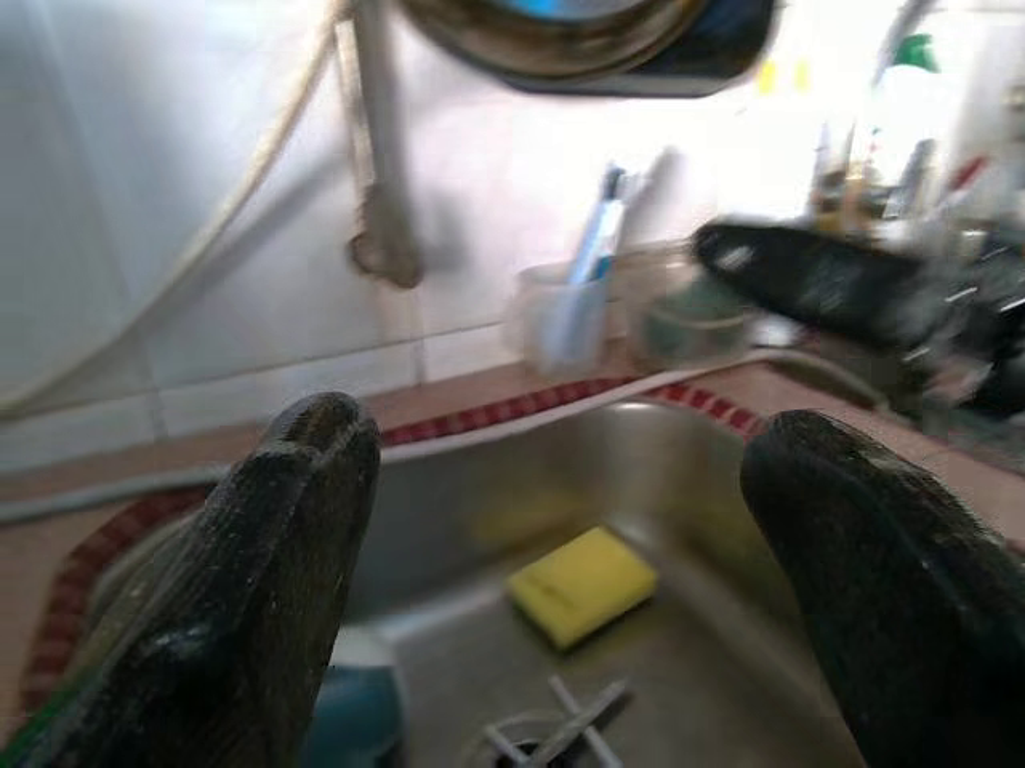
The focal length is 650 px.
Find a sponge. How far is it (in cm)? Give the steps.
Pixel: (582, 583)
Endpoints: (528, 621), (634, 552)
Size in pixels = √((634 − 528)² + (621 − 552)²) = 126 px
Actual size ≈ 9.9 cm
Distance = focal length × actual size ÷ size in pixels = 650 × 9.9 ÷ 126 = 51.1 cm
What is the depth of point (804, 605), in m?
0.085
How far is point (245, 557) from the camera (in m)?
0.062
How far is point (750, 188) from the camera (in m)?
0.526
